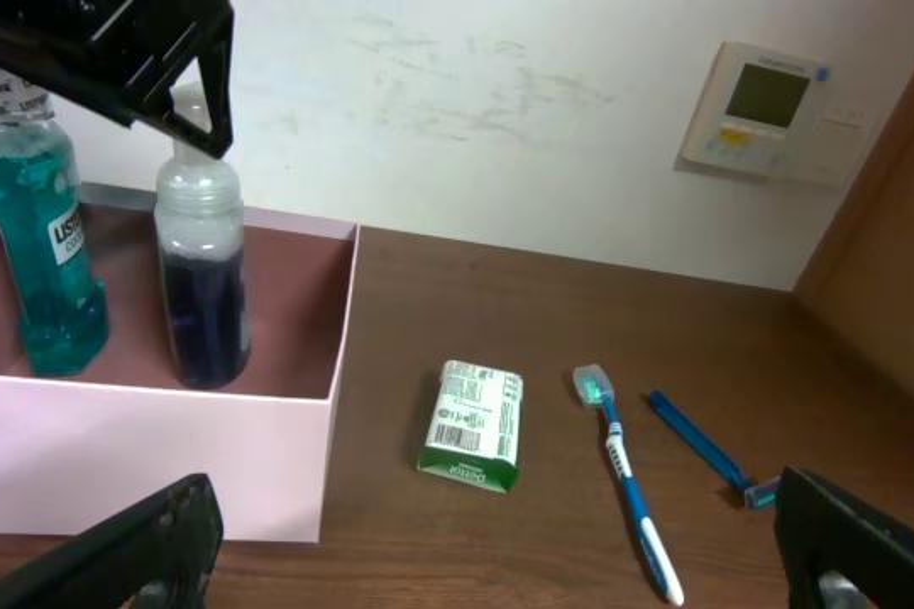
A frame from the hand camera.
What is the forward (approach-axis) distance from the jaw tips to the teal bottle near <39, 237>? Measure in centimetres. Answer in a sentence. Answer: To be level with the teal bottle near <39, 237>, the gripper must still advance 19.5 cm.
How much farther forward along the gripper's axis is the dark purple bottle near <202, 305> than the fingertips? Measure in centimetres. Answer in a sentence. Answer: The along-axis distance from the fingertips to the dark purple bottle near <202, 305> works out to 21.0 cm.
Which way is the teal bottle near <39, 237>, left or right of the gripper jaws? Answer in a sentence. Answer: To center on the teal bottle near <39, 237>, the arm must translate left.
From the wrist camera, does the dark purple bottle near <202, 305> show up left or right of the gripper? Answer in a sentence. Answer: For alignment with the dark purple bottle near <202, 305>, the direction of travel is left.
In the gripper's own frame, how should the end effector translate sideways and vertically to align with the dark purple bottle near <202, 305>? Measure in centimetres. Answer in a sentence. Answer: The alignment correction needed for the dark purple bottle near <202, 305> in the end effector's frame is 16.1 cm left and 6.0 cm down.
